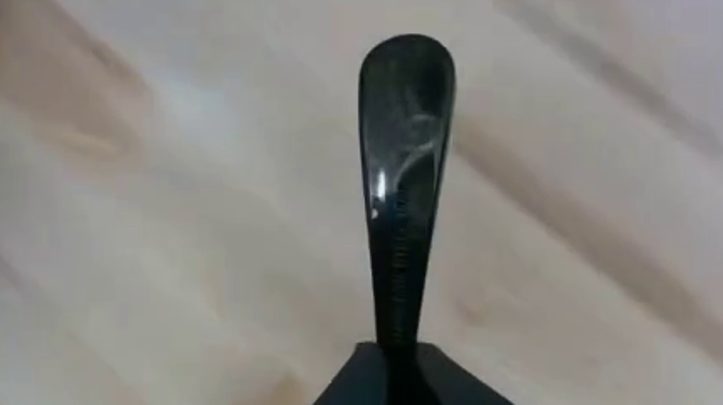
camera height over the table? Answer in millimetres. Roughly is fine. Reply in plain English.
The lens's height over the table is 170 millimetres.
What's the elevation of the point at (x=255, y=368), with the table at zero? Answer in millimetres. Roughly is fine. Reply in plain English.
Relative to the table, the height of the point at (x=255, y=368) is 0 millimetres.
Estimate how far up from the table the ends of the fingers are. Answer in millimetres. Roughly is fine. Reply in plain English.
The tool tip's height over the table is 62 millimetres.
